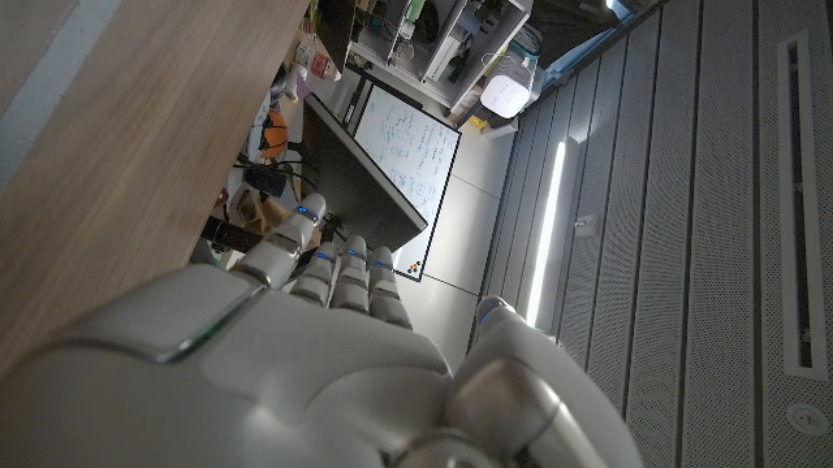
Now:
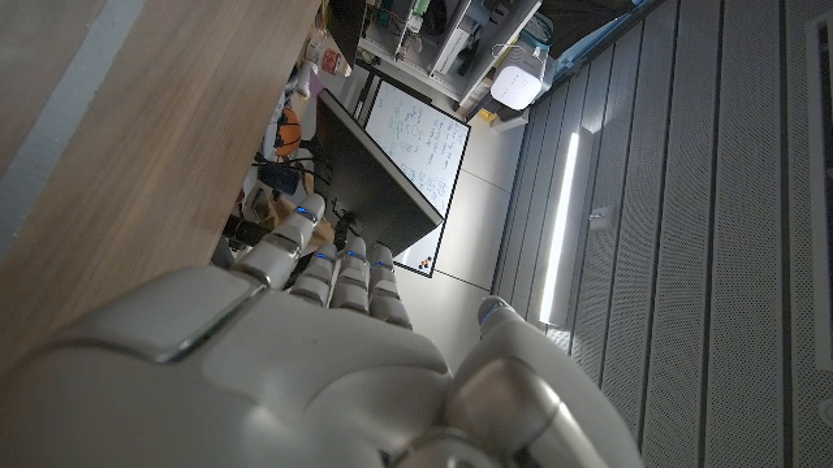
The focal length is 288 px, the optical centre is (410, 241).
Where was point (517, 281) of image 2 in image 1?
[505, 286]
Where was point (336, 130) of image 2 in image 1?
[323, 135]
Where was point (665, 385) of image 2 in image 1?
[645, 390]
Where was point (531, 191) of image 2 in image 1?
[520, 198]
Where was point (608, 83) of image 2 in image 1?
[594, 95]
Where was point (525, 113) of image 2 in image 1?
[514, 121]
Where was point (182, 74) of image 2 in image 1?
[156, 79]
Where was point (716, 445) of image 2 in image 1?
[692, 448]
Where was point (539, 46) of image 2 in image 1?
[528, 56]
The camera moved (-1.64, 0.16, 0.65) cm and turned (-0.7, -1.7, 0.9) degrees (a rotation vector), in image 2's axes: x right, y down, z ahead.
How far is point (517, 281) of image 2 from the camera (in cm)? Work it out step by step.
Same point in image 1: (505, 286)
Lens distortion: small
Corrected for the turn = (505, 286) rotated by (0.7, 1.7, -0.9) degrees = (515, 281)
Disparity in x = 515 − 517 = -2 px, too small to triangulate
Estimated depth ≈ 217.8 cm
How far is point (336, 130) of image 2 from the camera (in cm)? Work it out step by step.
Same point in image 1: (323, 135)
Lens distortion: small, but non-square pixels can throw off triangulation
Estimated depth ≈ 64.6 cm
